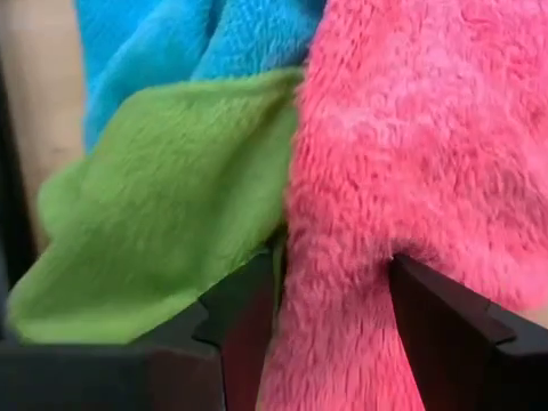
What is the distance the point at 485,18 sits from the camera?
12.8cm

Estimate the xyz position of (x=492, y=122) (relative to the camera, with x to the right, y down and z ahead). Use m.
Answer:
(0.075, -0.029, 0.121)

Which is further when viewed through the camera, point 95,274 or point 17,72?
point 17,72

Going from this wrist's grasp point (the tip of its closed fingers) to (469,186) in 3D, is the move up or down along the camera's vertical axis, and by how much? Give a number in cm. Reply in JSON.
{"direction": "up", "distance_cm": 2.6}

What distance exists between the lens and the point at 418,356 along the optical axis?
84 millimetres

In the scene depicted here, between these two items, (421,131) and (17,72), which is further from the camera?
(17,72)

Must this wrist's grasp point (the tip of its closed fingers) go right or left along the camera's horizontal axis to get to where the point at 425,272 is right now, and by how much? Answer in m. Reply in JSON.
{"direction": "right", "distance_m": 0.019}

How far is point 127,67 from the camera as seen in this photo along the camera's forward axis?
0.422 ft

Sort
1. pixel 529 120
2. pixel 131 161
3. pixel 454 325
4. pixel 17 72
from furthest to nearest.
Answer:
pixel 17 72 → pixel 529 120 → pixel 131 161 → pixel 454 325

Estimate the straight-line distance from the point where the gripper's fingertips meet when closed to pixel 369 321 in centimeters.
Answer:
2.0

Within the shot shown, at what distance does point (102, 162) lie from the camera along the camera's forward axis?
0.354ft

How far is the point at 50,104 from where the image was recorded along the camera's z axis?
17.6 centimetres

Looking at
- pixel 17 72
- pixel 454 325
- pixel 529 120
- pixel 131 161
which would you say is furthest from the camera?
pixel 17 72

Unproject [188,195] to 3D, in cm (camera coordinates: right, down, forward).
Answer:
(-2.4, -0.3, 11.0)

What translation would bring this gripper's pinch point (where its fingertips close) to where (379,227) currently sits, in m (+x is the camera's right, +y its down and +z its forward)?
(0.012, -0.014, -0.002)

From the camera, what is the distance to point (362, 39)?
0.117 metres

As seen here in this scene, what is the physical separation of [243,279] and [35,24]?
167mm

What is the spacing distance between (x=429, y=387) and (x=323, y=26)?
0.105 meters

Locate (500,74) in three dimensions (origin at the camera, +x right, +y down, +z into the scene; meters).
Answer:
(0.083, -0.048, 0.128)

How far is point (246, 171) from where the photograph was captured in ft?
0.375

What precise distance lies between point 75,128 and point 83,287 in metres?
0.096

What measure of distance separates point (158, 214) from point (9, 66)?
5.02 inches

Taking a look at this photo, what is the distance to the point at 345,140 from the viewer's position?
0.355ft

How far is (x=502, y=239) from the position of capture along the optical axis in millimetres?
123

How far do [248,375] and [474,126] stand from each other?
0.343 ft

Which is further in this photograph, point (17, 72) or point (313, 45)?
point (17, 72)

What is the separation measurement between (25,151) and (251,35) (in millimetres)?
126
